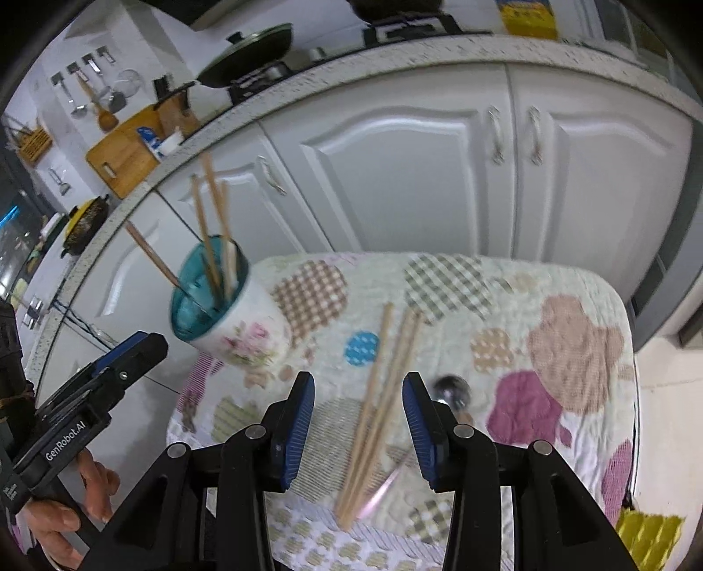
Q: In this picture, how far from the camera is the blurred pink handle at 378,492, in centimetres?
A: Roughly 20 centimetres from the viewpoint.
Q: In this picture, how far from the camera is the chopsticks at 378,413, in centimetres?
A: Roughly 25 centimetres from the viewpoint.
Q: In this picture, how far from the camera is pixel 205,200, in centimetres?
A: Roughly 60 centimetres from the viewpoint.
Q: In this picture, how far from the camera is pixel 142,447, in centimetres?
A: Roughly 54 centimetres from the viewpoint.
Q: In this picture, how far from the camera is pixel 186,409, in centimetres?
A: Roughly 33 centimetres from the viewpoint.
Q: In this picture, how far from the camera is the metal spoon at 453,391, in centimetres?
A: Roughly 21 centimetres from the viewpoint.
